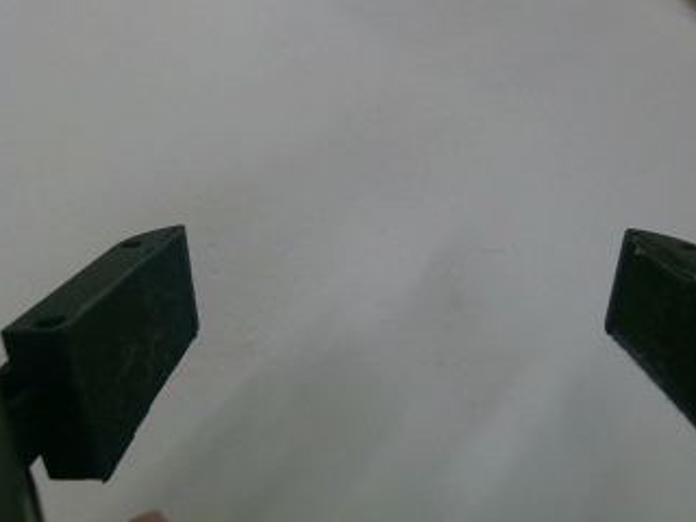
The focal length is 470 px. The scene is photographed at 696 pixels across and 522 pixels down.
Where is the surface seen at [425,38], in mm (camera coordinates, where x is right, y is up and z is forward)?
(36, 103, 215)

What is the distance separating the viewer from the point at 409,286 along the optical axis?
15.6 centimetres

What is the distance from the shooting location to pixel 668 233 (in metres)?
0.17

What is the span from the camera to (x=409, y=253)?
0.16m

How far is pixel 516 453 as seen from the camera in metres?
0.13

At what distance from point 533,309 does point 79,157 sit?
0.17m

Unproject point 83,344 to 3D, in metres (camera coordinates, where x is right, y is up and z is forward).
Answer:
(-0.038, -0.012, 0.069)

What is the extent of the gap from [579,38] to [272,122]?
15.7 centimetres

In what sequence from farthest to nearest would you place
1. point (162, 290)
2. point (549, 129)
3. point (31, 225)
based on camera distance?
point (549, 129) > point (31, 225) > point (162, 290)

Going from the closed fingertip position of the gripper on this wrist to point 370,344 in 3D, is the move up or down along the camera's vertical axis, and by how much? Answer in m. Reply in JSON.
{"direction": "down", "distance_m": 0.024}

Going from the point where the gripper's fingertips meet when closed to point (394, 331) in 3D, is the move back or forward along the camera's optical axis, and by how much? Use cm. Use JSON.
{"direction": "forward", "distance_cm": 3.7}

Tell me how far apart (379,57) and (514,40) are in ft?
0.22

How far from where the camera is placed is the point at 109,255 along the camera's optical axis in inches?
3.42

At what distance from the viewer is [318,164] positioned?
0.18 m

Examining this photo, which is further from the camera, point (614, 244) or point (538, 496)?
point (614, 244)

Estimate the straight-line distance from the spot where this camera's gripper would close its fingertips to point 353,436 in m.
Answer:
0.05

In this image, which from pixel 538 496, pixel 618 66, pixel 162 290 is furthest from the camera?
pixel 618 66

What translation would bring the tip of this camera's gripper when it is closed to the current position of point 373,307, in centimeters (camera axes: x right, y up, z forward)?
(-0.7, -1.3, 4.1)

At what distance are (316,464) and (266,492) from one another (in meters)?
0.01

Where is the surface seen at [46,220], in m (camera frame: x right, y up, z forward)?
(-0.098, 0.013, 0.159)

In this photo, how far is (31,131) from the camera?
17.6cm

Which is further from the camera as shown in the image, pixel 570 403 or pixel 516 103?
pixel 516 103

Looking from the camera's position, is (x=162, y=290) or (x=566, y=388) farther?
(x=566, y=388)

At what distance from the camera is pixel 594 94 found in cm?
20.5

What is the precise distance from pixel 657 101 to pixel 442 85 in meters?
0.10

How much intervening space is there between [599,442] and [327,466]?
0.263 feet

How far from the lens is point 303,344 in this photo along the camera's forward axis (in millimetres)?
144
